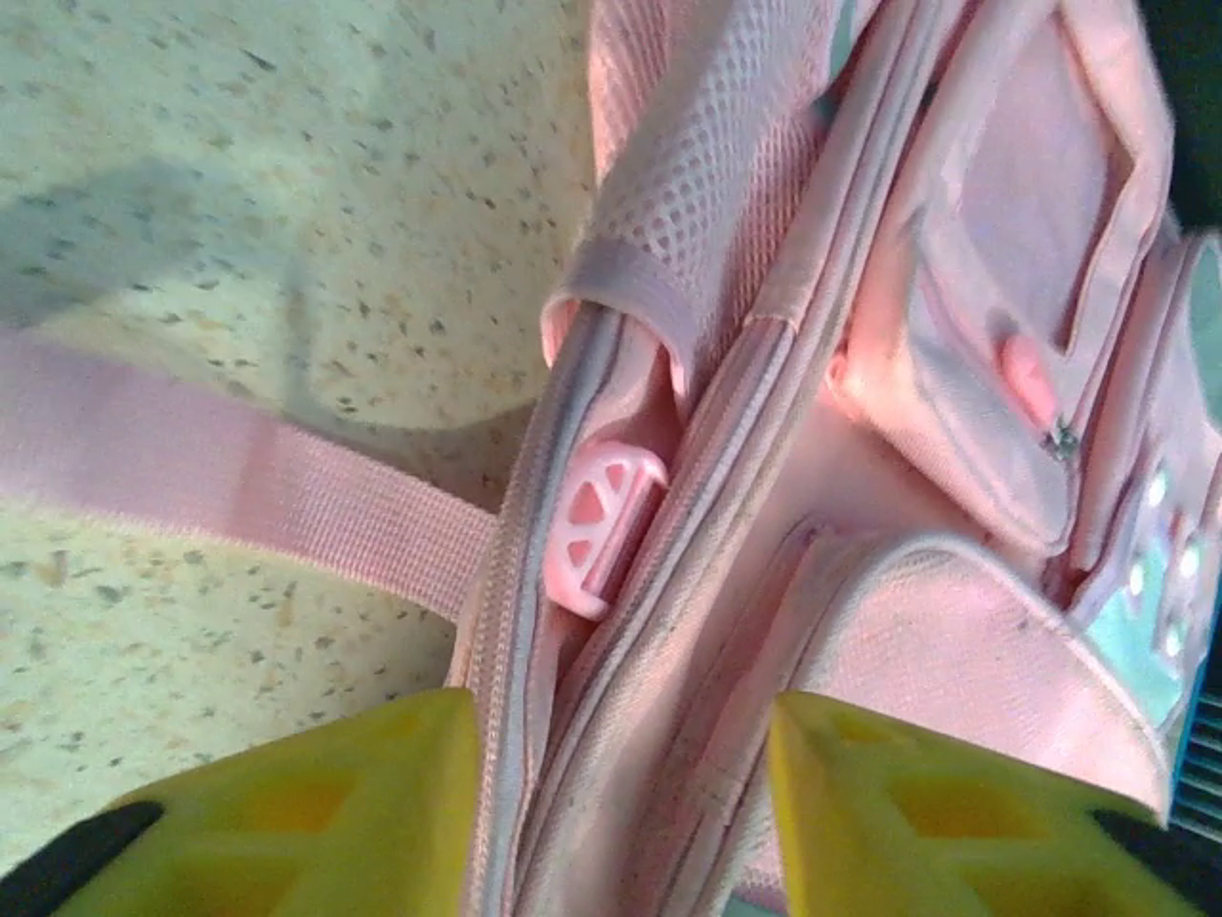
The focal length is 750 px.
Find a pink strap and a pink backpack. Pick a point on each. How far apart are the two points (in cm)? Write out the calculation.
Pink strap: at (107, 440), depth: about 12.6 cm
Pink backpack: at (871, 444), depth: about 17.8 cm
Difference in the image plane: about 14.9 cm
Depth difference = 17.8 - 12.6 = 5.2 cm
Distance = sqrt(difference in the image plane^2 + depth difference^2) = sqrt(14.9^2 + 5.2^2) = 15.8 cm
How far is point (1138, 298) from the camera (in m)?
0.28
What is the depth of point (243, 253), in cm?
13.9
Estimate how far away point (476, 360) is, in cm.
17.2
